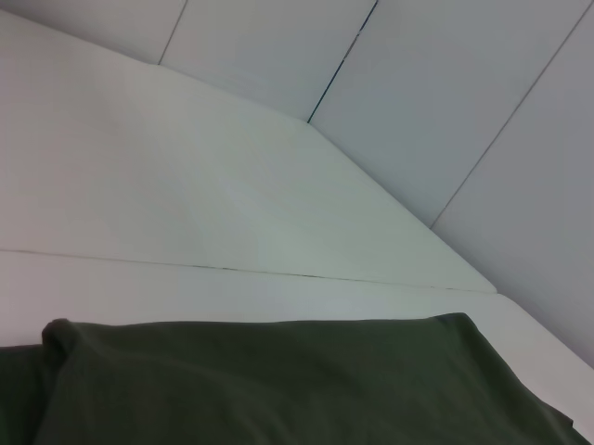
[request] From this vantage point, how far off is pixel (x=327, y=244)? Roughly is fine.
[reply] Around 70 centimeters
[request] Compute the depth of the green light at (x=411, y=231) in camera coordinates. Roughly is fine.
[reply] Not in frame
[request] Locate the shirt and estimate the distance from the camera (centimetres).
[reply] (x=278, y=385), 40 centimeters
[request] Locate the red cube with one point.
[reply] Red cube not visible
